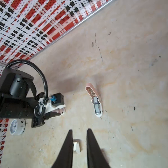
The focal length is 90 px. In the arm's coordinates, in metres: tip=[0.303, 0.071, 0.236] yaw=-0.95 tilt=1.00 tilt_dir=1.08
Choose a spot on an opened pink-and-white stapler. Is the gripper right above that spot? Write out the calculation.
Opened pink-and-white stapler: at (95, 100)
Going straight down, the gripper lands at: (77, 135)
Offset right in the picture ≈ -0.070 m (measured parallel to the ground, though from here the point appears right of the landing spot)
Offset up in the picture ≈ 0.077 m
Picture right, in the arm's axes = (cos(yaw), sin(yaw)) = (cos(-0.95), sin(-0.95)) = (0.582, -0.813)
Picture up, in the arm's axes = (-sin(yaw), cos(yaw)) = (0.813, 0.582)
Move = offset right * picture right + offset up * picture up = -0.070 * (0.582, -0.813) + 0.077 * (0.813, 0.582) = (0.022, 0.102) m
New position = tip + move = (0.303, 0.071) + (0.022, 0.102) = (0.325, 0.173) m
Distance to move = sqrt(0.022^2 + 0.102^2) = 0.104 m
Lined up (within 0.02 m)? 0.104 >= 0.02, so no
